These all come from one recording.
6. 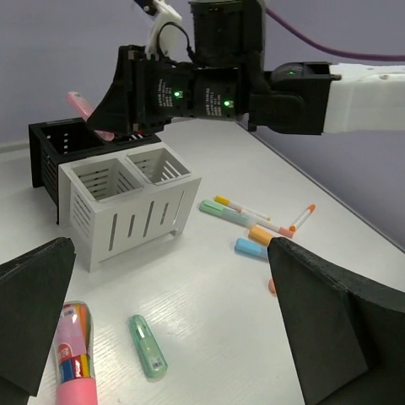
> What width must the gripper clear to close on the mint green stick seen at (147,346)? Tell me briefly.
28 millimetres wide.
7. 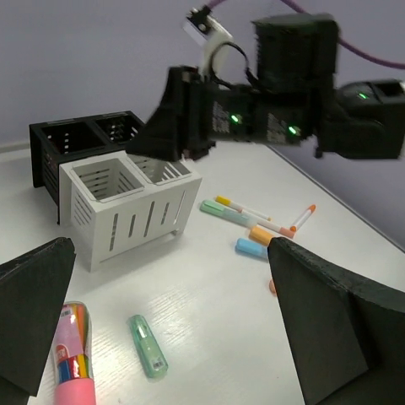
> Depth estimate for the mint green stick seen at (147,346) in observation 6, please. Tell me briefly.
About 426 millimetres.
